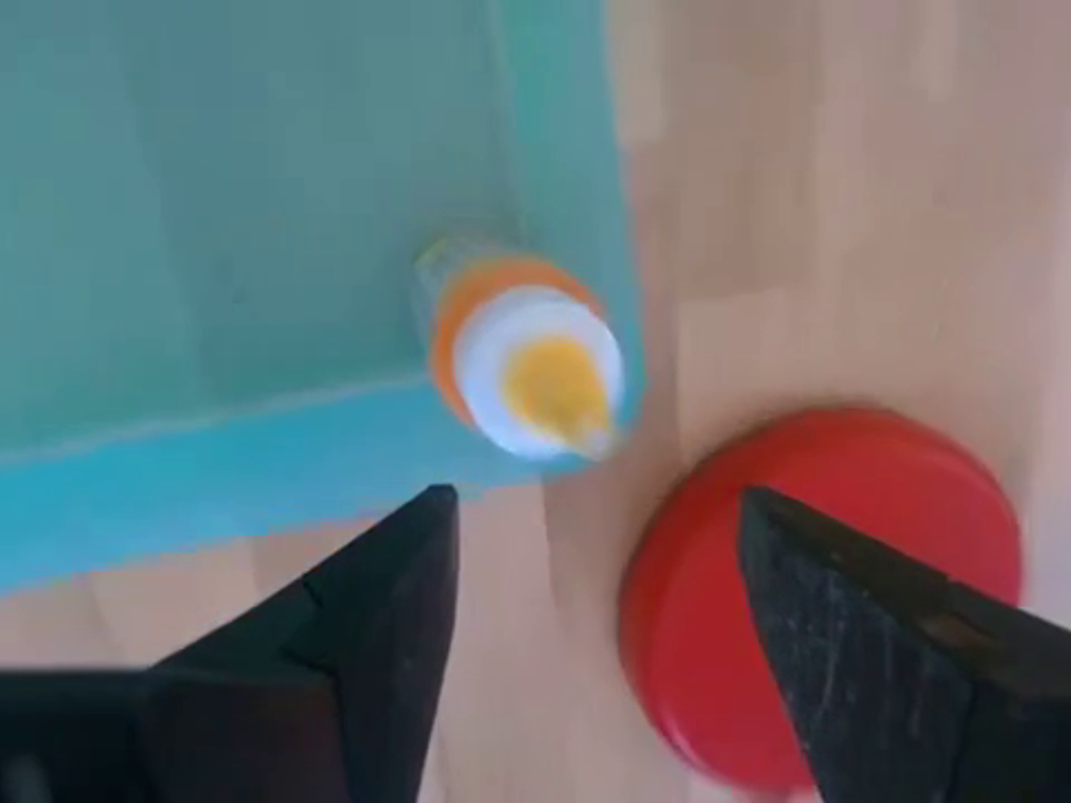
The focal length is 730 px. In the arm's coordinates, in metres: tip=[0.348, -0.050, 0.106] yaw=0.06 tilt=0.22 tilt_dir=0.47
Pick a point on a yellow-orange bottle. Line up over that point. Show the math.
Yellow-orange bottle: pixel (523, 355)
Going straight down, the gripper lands at: (474, 363)
Error right in the image ~ -0.006 m (measured in the arm's xy plane; from this camera angle, the point appears right of the landing spot)
Error up in the image ~ 0.022 m
Image right, in the arm's axes = (cos(yaw), sin(yaw)) = (cos(0.06), sin(0.06)) = (0.998, 0.060)
Image up, in the arm's axes = (-sin(yaw), cos(yaw)) = (-0.060, 0.998)
Move = error right * image right + error up * image up = -0.006 * (0.998, 0.060) + 0.022 * (-0.060, 0.998) = (-0.007, 0.022) m
Goal = tip + move = (0.348, -0.050) + (-0.007, 0.022) = (0.341, -0.028) m
Distance to move = sqrt((-0.007)**2 + 0.022**2) = 0.023 m
Lined up before the move (within 0.02 m)? 0.023 >= 0.02, so no
